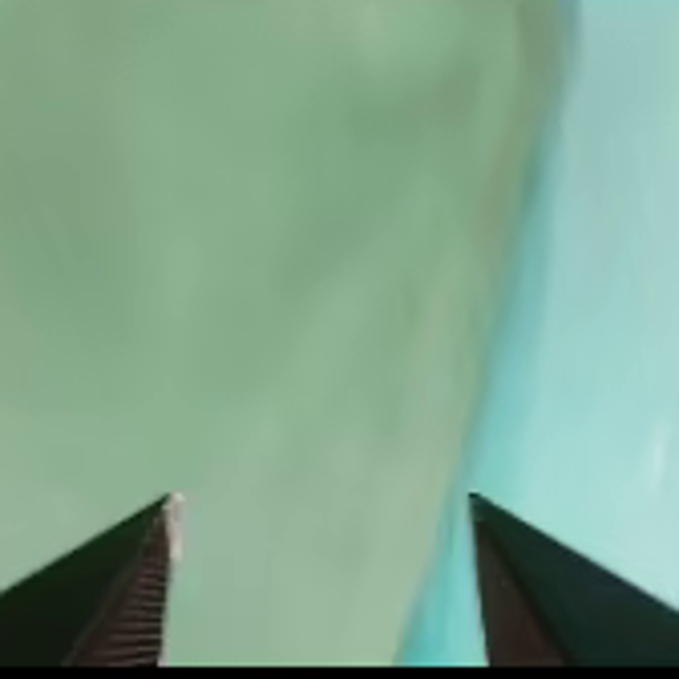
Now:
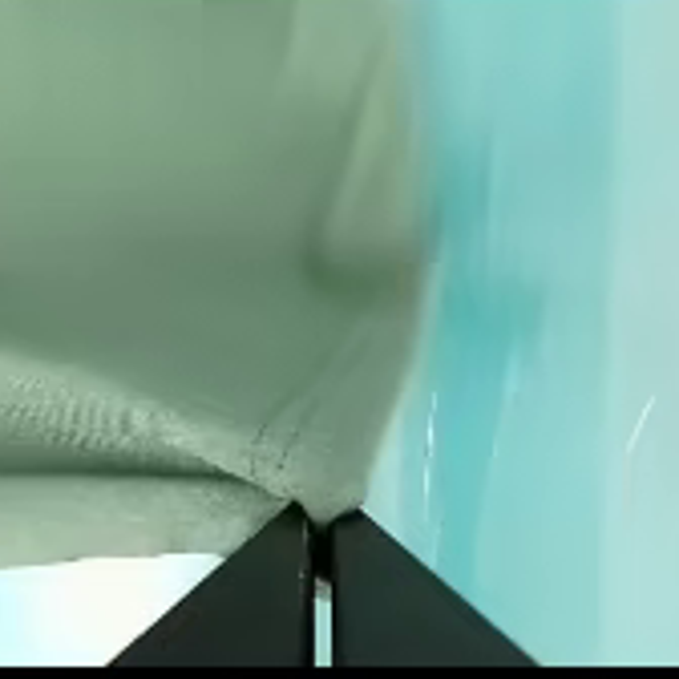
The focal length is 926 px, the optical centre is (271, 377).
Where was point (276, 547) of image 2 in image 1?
on the gripper
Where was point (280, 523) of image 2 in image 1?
on the gripper
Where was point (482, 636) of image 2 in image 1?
on the gripper
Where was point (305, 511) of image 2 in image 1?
on the gripper
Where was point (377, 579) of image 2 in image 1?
on the gripper
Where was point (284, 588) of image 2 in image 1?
on the gripper
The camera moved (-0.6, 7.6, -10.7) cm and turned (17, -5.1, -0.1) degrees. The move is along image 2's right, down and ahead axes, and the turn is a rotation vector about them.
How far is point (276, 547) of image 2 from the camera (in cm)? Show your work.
In image 1: it moves with the camera, so can't triangulate
Depth by eye ≈ 14.2 cm
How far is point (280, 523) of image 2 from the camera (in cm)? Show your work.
In image 1: it moves with the camera, so can't triangulate
Depth by eye ≈ 15.3 cm
